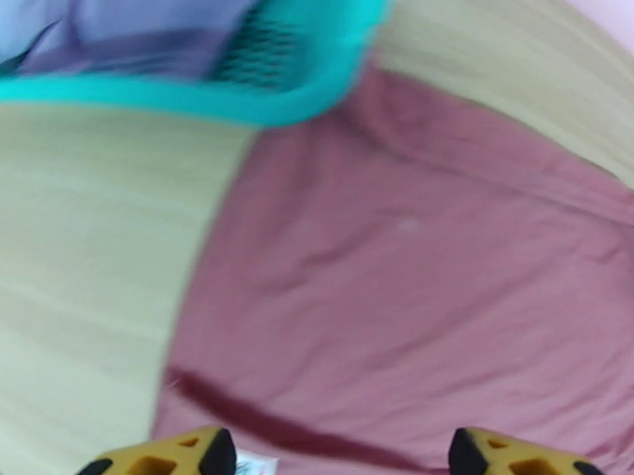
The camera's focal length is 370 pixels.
Horizontally in the photo, is the path from the pink cloth seen at <416, 271> to the small label to the right or to the left?
Answer:
Left.
Would the gripper's fingertips be past the small label after a 5.2 cm push forward?
Answer:
No.
Up or down in the image: which way must the pink cloth seen at <416, 271> move to reach the small label?
Answer:
Down.
